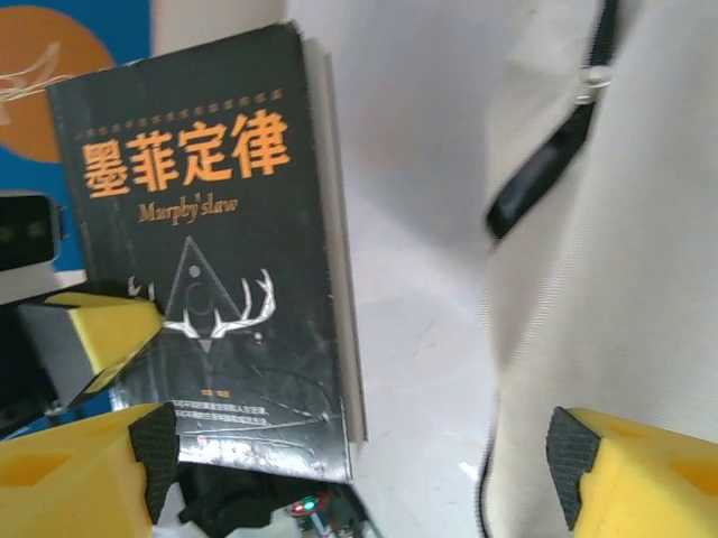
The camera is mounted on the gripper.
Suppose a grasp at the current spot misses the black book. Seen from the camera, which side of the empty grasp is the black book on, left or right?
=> left
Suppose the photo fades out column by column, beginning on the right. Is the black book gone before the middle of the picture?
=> no
